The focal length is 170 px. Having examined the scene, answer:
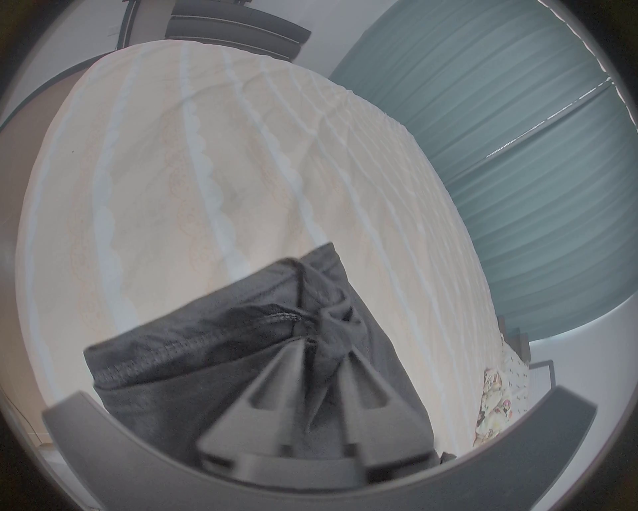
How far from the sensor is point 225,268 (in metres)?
0.103

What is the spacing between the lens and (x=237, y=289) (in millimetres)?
99

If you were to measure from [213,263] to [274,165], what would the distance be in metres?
0.110

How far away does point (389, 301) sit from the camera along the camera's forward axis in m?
0.183

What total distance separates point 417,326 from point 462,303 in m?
0.270

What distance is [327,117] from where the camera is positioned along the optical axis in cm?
27.3

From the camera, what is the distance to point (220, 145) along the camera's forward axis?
4.98 inches

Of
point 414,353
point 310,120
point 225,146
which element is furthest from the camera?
point 310,120

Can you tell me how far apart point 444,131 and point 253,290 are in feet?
5.507

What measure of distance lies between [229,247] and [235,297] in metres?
0.035

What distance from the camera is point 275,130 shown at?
17.5 centimetres

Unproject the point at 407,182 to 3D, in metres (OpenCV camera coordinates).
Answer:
(0.214, -0.176, 0.369)

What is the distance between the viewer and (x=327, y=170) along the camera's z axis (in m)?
0.197

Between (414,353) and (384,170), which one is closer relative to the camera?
(414,353)

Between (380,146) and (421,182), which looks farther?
(421,182)

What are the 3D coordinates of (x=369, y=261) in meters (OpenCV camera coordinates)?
(0.055, 0.006, 0.183)

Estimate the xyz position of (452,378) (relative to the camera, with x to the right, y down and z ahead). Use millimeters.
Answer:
(244, 224, 221)

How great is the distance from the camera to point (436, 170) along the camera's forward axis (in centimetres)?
112.3

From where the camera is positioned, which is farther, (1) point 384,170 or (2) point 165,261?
(1) point 384,170

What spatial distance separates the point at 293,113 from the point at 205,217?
8.92 inches

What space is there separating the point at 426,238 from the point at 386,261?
0.553 ft

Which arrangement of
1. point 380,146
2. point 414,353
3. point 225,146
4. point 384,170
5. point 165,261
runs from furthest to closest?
1. point 380,146
2. point 384,170
3. point 414,353
4. point 225,146
5. point 165,261

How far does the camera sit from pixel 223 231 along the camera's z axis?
109 mm
